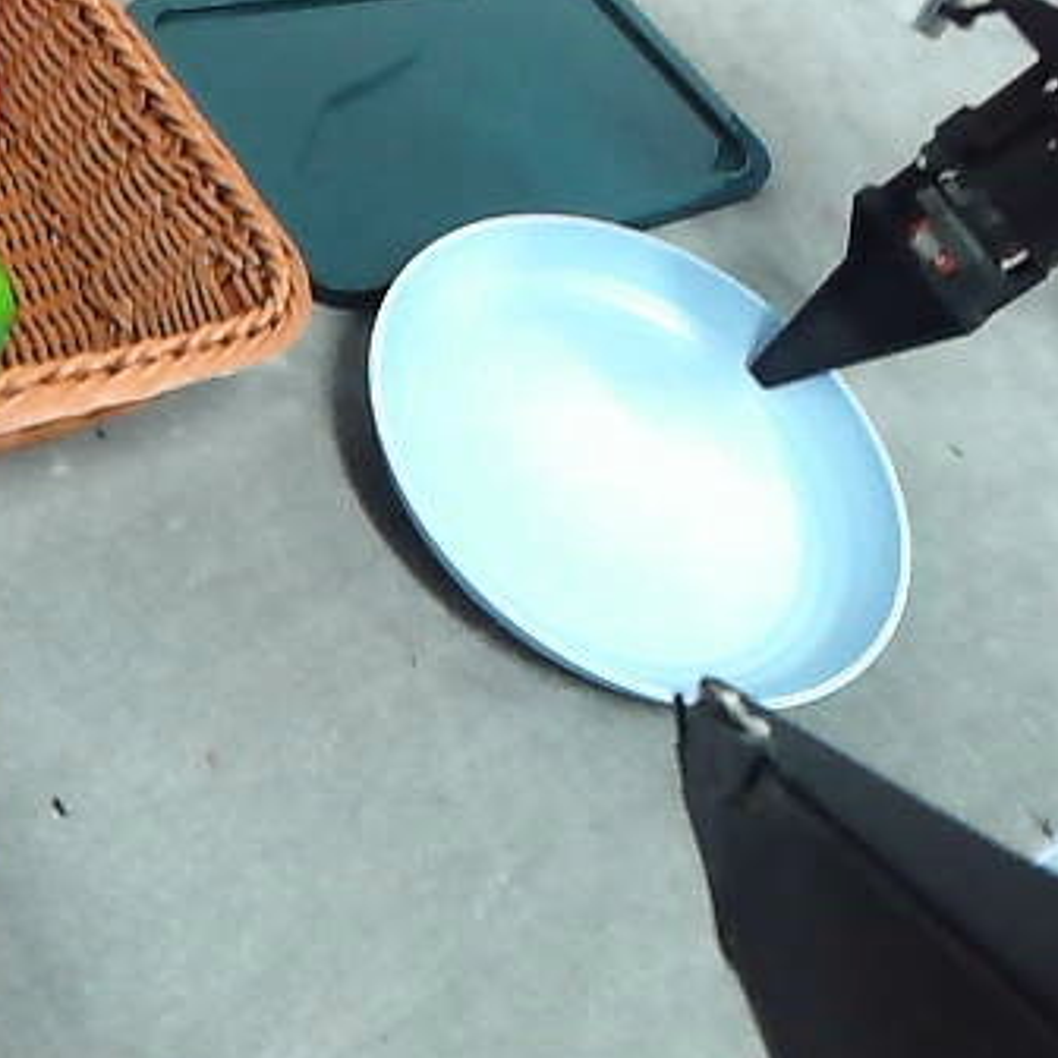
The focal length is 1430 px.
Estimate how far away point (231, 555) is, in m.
0.427
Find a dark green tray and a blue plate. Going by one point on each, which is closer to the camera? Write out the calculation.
Dark green tray: at (420, 102), depth ≈ 59.2 cm
Blue plate: at (665, 521), depth ≈ 49.5 cm
Compare the depths: 49.5 < 59.2
Answer: blue plate
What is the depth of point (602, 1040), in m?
0.374
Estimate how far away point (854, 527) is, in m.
0.515
